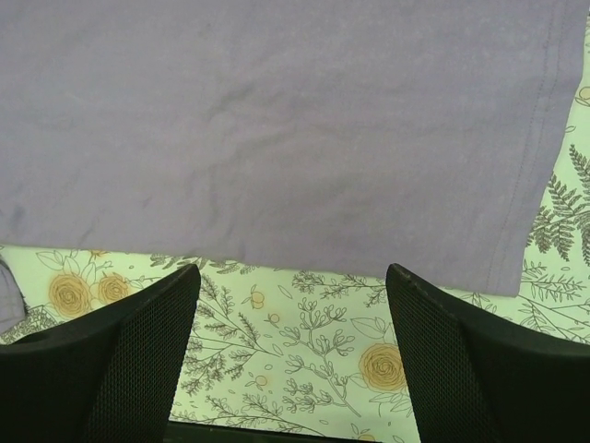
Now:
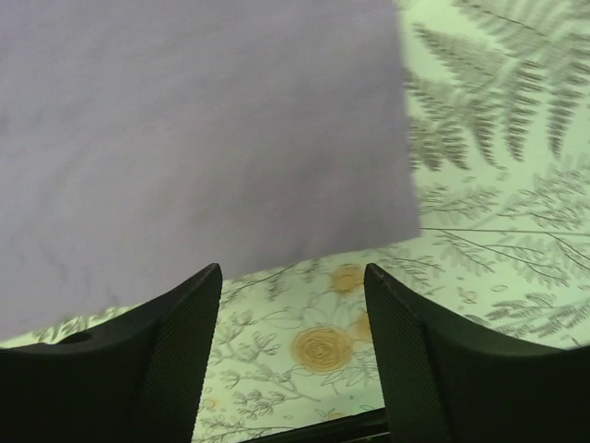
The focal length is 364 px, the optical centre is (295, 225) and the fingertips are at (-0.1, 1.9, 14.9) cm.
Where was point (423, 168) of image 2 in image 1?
[534, 246]
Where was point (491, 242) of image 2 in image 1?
[565, 326]
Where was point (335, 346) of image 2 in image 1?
[399, 368]
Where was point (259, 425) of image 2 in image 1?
[293, 420]
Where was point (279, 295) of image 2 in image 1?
[376, 305]
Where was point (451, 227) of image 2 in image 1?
[537, 301]
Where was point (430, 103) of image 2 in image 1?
[559, 202]
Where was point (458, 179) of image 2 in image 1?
[557, 265]
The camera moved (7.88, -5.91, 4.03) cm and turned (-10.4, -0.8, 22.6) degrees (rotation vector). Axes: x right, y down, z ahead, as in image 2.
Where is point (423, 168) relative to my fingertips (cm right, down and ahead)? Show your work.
Match in image 1: (534, 246)
Lens distortion: small
With the camera's turn undone = (534, 246) rotated by (10.4, 0.8, -22.6) degrees = (525, 83)
Disparity in x = 525 − 423 = 102 px
Pixels from centre = 525 − 295 = 230 px
Depth = (focal length × move right − pixels from centre × move ahead) ÷ disparity = (364 × 7.88 − 230 × 4.03) ÷ 102 = (2868.32 − 926.9) ÷ 102 = 1941.42 ÷ 102 = 19.0 cm
Right of the camera = (x − centre x) × depth ÷ focal length = (423 − 295) × 19.0 ÷ 364 = 6.7 cm
Down from the camera = (y − centre y) × depth ÷ focal length = (168 − 225) × 19.0 ÷ 364 = -3.0 cm
Offset = (right, down, depth) − fingertips = (6.7, -3.0, 19.0) − (-0.1, 1.9, 14.9) = (6.8, -4.9, 4.1) cm
Would the fingertips close on that exact spot? no
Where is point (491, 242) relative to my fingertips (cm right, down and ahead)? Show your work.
Match in image 1: (565, 326)
Lens distortion: small
With the camera's turn undone = (565, 326) rotated by (10.4, 0.8, -22.6) degrees = (576, 148)
Disparity in y = 148 − 242 = -94 px
Pixels from centre = 148 − 225 = -77 px
Depth = (focal length × move down − pixels from centre × move ahead) ÷ disparity = (364 × (-5.91) − (-77) × 4.03) ÷ (-94) = (-2151.24 − (-310.31)) ÷ (-94) = -1840.93 ÷ (-94) = 19.6 cm
Right of the camera = (x − centre x) × depth ÷ focal length = (491 − 295) × 19.6 ÷ 364 = 10.6 cm
Down from the camera = (y − centre y) × depth ÷ focal length = (242 − 225) × 19.6 ÷ 364 = 0.9 cm
Offset = (right, down, depth) − fingertips = (10.6, 0.9, 19.6) − (-0.1, 1.9, 14.9) = (10.7, -1.0, 4.7) cm
Would the fingertips close on that exact spot? no
